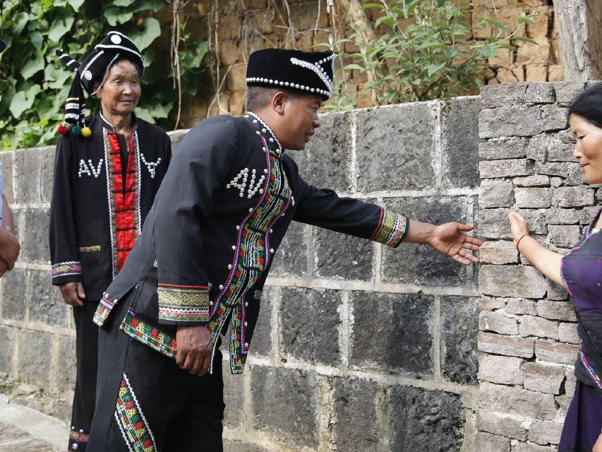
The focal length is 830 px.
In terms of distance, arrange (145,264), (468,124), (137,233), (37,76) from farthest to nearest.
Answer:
(37,76) > (137,233) > (468,124) > (145,264)

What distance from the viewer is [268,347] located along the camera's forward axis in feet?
12.8

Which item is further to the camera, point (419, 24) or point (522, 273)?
point (419, 24)

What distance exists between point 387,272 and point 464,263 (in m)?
0.50

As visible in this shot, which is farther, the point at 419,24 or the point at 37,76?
the point at 37,76

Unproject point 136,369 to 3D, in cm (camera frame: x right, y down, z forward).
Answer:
(-50, 44, 254)

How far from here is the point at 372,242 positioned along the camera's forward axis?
11.7ft

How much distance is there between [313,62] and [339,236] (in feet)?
3.88

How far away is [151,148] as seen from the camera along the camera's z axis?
154 inches

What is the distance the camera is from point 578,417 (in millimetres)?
2261

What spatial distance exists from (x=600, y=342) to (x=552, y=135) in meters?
0.90

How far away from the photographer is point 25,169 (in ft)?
17.6

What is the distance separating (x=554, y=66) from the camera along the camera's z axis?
5.51 m

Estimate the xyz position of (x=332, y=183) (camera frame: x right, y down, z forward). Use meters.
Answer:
(0.14, -0.19, 3.73)

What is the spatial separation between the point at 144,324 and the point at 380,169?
1.42 metres

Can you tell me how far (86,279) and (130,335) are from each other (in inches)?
54.6

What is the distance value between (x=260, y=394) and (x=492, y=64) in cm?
291

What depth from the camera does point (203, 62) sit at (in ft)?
21.4

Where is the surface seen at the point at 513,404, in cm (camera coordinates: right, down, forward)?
(73, 61, 293)

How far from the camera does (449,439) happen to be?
3.31 m

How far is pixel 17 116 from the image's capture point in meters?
6.34

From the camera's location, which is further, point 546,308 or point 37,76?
point 37,76

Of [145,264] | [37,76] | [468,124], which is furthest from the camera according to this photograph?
[37,76]
